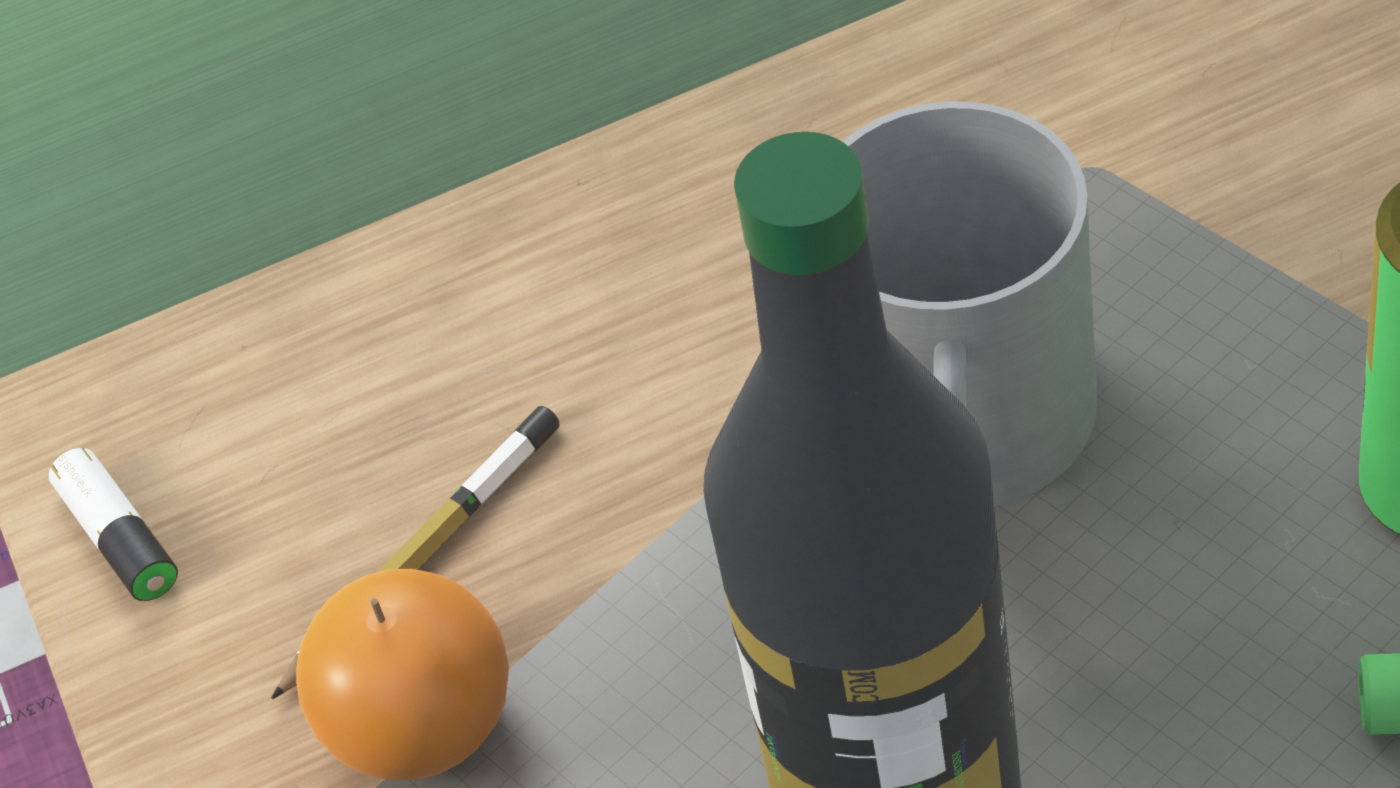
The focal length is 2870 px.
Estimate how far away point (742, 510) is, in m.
0.74
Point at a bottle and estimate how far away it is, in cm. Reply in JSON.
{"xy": [853, 512], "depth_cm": 72.1}
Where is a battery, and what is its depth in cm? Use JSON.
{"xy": [113, 524], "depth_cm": 99.8}
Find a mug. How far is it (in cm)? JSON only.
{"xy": [978, 237], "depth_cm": 99.5}
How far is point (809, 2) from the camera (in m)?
1.27
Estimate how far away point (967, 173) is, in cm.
97.0
